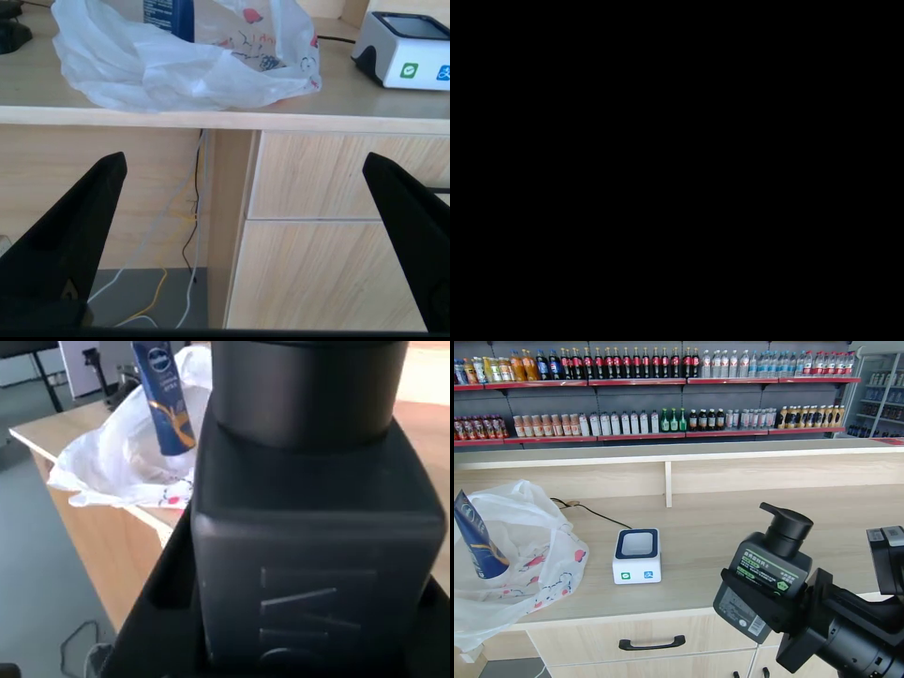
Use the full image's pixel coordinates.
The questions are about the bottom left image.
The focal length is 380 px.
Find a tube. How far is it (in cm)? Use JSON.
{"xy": [161, 405], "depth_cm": 54.5}
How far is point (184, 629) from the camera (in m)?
0.07
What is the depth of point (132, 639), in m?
0.07
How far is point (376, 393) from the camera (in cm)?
6.1
